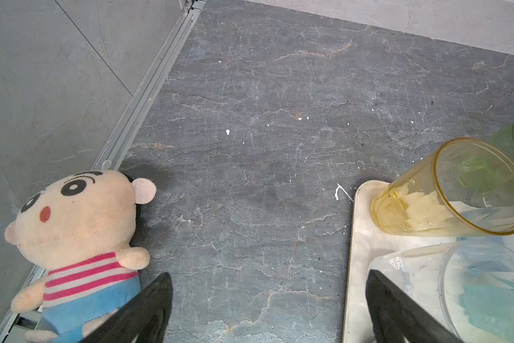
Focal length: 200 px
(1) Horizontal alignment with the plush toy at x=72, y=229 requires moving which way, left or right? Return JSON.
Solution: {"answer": "left"}
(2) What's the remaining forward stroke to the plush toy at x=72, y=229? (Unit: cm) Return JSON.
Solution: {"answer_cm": 9.6}
